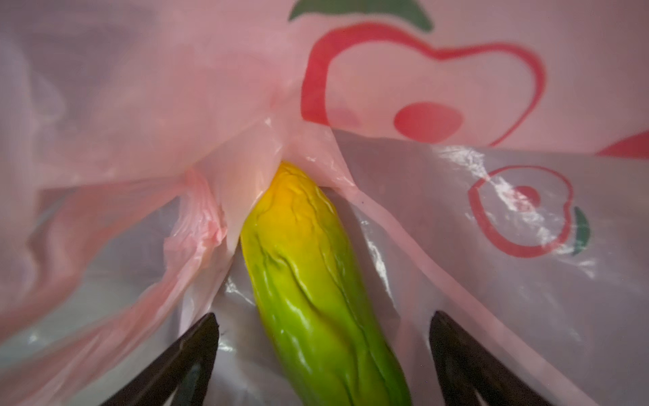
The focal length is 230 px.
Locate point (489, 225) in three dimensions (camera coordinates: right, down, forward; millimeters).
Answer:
(107, 16, 144)

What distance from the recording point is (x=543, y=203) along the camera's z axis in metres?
0.150

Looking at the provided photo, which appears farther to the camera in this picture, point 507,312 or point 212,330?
point 507,312

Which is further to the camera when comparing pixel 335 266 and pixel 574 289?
pixel 574 289

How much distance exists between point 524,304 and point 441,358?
8.5 centimetres

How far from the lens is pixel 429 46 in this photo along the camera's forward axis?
0.610 ft

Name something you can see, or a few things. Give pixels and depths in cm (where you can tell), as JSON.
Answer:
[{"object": "plastic bag", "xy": [158, 105]}, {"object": "green-yellow fruit", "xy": [308, 268], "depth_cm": 9.6}]

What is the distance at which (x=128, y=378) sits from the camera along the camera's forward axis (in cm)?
11.2

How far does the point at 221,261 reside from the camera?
0.127 metres

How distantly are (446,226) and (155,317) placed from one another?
172 mm

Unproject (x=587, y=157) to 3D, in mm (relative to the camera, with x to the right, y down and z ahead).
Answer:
(190, -26, 161)

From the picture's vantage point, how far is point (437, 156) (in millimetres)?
157

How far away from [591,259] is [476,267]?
7.4cm

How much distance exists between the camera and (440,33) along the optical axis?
0.191 m

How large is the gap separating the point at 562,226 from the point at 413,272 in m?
0.105

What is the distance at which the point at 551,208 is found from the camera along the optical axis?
0.149 m

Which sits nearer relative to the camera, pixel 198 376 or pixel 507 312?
pixel 198 376

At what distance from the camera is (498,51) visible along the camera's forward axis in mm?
187
